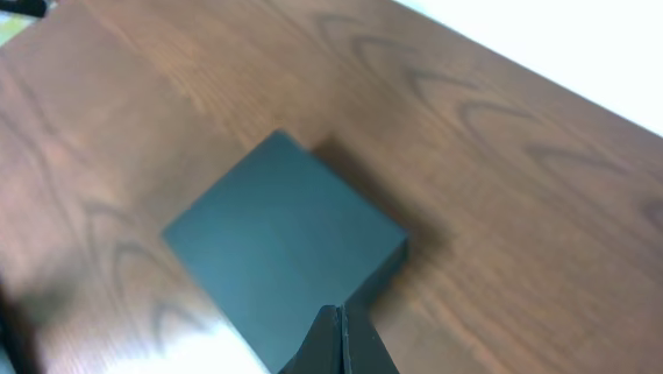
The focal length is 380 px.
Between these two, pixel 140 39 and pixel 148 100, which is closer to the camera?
pixel 148 100

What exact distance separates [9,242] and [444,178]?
641 mm

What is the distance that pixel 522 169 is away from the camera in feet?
1.529

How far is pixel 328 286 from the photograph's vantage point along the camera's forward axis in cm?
36.4

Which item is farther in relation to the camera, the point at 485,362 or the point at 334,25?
the point at 334,25

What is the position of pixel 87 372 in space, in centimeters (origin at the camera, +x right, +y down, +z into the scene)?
(-30.0, 22.8, 46.0)

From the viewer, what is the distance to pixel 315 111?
56.3cm

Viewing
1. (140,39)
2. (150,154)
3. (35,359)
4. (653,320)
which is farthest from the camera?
(140,39)

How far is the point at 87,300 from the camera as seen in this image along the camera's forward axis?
0.501m

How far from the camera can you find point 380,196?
1.595 ft

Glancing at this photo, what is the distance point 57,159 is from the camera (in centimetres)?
62.0

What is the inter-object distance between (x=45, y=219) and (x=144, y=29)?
38.4 centimetres

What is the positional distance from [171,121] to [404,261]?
42.5cm

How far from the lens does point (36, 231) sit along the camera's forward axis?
0.566 m

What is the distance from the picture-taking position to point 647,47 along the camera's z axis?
0.400 meters

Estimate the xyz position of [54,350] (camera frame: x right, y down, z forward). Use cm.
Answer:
(-35.6, 20.9, 48.1)

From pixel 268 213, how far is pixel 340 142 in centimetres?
17.2

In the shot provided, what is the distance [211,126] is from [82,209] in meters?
0.228

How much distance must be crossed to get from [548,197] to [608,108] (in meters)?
0.151

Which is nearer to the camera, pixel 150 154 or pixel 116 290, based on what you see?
pixel 116 290

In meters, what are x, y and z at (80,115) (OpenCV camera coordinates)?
(-0.431, -0.122, 0.652)

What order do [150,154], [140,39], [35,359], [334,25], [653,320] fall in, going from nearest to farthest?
[653,320], [35,359], [150,154], [334,25], [140,39]

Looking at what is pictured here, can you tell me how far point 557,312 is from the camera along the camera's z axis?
1.286ft
